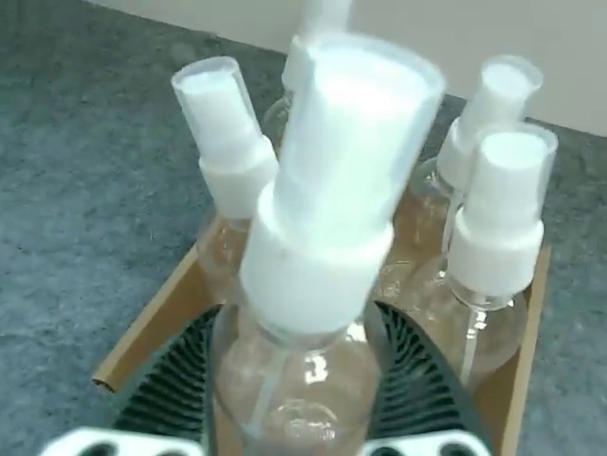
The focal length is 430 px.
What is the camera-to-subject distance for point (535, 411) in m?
0.204

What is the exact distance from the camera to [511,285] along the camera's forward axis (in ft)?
0.387

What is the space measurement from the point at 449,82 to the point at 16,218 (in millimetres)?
313

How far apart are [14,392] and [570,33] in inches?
14.95

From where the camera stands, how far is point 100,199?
0.867ft

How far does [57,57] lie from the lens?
0.344m

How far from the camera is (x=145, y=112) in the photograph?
312 millimetres

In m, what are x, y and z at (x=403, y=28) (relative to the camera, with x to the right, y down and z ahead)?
(0.066, -0.148, 0.319)

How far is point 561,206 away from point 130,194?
27.7 cm

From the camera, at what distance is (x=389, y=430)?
0.278ft

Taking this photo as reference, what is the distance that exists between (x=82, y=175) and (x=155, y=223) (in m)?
0.064

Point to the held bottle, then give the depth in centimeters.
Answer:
[293, 404], 9.4 centimeters

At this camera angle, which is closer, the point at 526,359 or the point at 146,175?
the point at 526,359

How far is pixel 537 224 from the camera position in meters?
0.113

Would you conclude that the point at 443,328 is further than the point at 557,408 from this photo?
No

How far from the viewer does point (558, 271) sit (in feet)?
0.825

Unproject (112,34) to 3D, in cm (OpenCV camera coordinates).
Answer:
(-17.3, -16.5, 36.7)

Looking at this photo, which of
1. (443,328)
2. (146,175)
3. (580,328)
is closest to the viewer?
(443,328)
